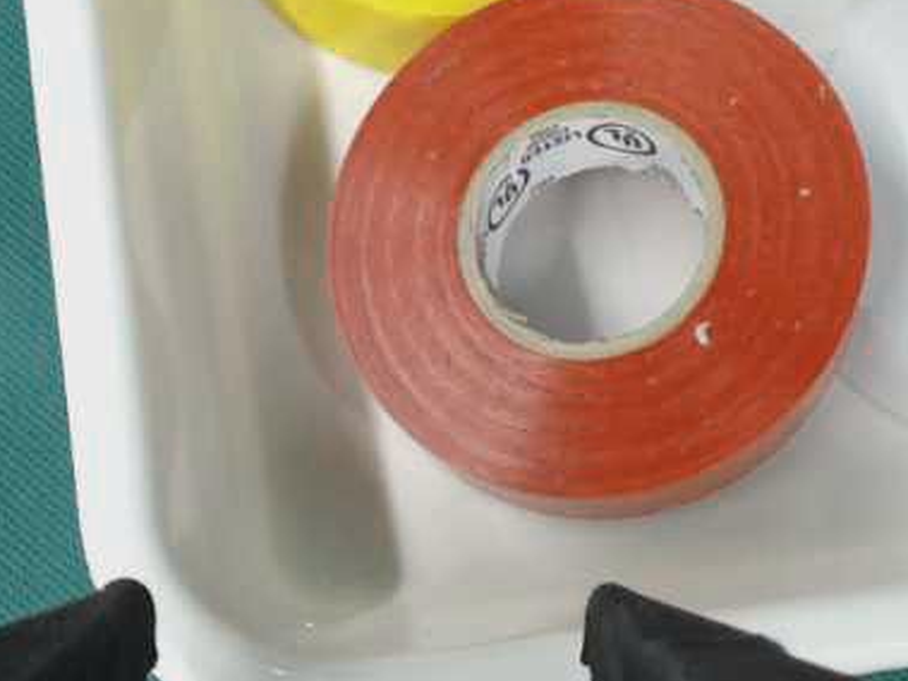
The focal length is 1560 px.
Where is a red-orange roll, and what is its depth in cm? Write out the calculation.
Position in the image: (628, 73)
Edge pixels: (364, 122), (836, 358)
Span in pixels = √((836 - 364)² + (358 - 122)²) = 528 px
True span ≈ 7.4 cm
Distance from the camera = focal length × true span / span in pixels = 1560 × 7.4 / 528 = 21.9 cm
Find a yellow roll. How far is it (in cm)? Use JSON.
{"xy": [377, 17], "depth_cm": 23.2}
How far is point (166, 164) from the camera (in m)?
0.22
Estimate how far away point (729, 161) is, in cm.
21.2
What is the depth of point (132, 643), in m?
0.15
